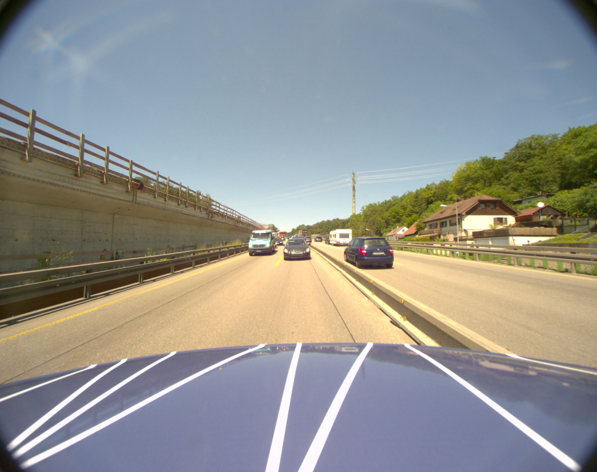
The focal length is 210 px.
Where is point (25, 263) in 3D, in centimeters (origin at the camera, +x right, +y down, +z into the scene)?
(-844, 76, 645)

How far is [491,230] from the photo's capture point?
30.6 metres

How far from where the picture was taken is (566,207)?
3288 cm

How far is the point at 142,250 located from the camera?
43.9 feet

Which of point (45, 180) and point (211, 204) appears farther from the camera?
point (211, 204)

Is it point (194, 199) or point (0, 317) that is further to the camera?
point (194, 199)

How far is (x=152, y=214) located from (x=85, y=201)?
457cm

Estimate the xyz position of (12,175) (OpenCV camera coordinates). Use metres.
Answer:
(-8.88, -1.95, 6.48)

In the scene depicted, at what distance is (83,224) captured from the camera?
964 centimetres

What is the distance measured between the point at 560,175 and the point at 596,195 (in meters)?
39.9

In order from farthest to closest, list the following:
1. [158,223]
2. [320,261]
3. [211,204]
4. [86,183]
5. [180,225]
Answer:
[211,204] > [180,225] > [158,223] > [320,261] > [86,183]

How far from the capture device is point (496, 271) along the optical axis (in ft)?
28.5

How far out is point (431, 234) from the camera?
45.8m

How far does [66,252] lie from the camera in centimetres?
896

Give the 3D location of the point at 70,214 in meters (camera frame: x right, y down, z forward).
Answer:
(-9.94, -1.02, 9.11)

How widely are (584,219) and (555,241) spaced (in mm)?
11800

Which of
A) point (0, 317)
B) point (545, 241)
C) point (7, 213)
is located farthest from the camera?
point (545, 241)

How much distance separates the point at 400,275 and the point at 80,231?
14278mm

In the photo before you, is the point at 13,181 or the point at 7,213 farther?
the point at 7,213

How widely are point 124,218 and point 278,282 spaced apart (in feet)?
34.3

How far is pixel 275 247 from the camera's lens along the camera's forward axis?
72.2ft

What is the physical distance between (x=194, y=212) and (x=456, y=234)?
44617mm

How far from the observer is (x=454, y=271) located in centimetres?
902
